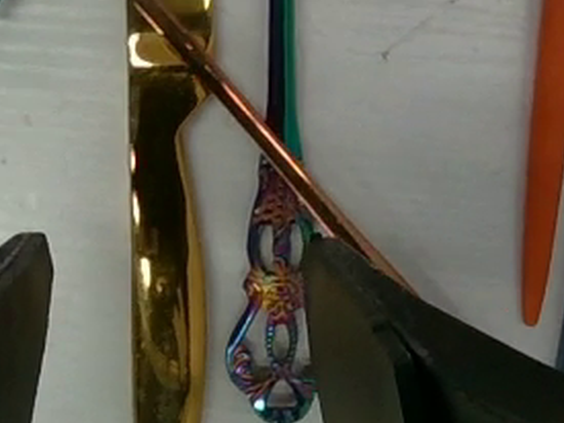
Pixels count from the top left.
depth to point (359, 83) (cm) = 17.5
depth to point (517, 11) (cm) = 17.4
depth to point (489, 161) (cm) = 18.4
